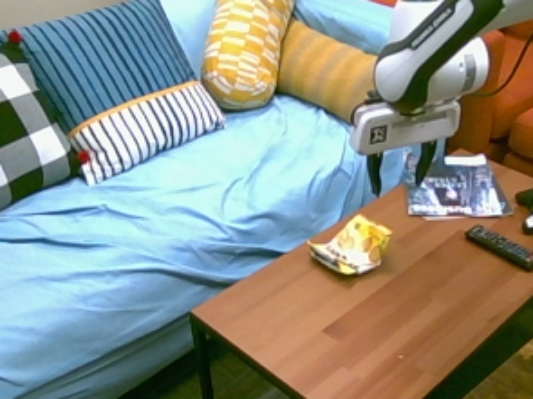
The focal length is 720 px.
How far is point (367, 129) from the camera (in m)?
1.165
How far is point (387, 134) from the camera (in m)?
1.192
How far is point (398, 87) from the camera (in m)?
1.001
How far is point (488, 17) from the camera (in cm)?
87.7
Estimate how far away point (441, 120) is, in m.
1.230
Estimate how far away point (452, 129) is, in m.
1.252
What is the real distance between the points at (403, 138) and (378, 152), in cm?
4.9
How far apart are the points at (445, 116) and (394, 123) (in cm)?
10.2
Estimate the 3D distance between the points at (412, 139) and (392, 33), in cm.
19.6
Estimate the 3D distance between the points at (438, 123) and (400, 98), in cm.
23.9
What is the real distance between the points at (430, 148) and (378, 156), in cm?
10.8
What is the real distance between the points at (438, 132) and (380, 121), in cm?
12.8
